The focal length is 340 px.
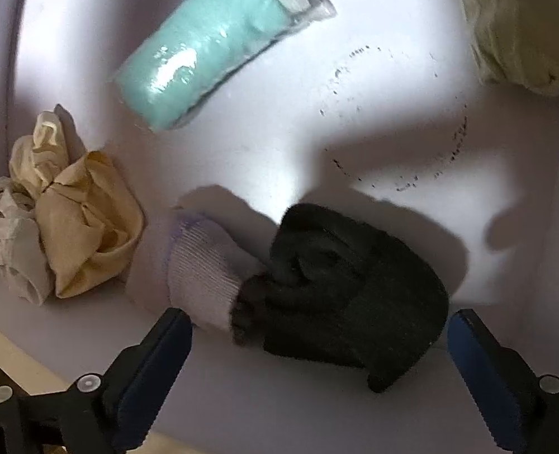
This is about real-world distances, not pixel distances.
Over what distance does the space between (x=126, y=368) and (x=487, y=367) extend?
0.095 m

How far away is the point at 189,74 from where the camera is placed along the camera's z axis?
6.47 inches

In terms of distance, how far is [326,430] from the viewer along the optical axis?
0.428 ft

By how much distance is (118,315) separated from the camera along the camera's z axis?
0.662 ft

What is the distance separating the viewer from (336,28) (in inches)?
6.19

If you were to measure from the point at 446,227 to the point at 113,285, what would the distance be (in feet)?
0.755

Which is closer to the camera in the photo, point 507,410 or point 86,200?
point 507,410

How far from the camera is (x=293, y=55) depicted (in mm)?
169

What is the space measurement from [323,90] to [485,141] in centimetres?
9.1

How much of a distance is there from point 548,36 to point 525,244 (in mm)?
117

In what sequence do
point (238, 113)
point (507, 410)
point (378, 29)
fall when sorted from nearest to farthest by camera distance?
point (507, 410), point (378, 29), point (238, 113)

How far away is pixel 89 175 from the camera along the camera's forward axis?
21.6cm

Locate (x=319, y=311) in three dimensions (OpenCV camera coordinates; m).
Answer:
(0.020, 0.043, 0.170)

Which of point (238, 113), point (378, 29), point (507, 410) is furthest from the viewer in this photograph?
point (238, 113)

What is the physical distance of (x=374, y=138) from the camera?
6.67 inches

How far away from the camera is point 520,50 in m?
0.094

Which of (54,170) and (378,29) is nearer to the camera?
(378,29)

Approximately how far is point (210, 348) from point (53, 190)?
0.508 ft

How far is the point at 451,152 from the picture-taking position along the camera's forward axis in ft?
0.520

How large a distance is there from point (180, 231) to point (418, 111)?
5.59 inches

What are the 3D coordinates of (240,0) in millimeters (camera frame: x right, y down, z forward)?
(-23, -111, 141)

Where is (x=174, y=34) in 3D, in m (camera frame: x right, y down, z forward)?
(-0.059, -0.102, 0.157)
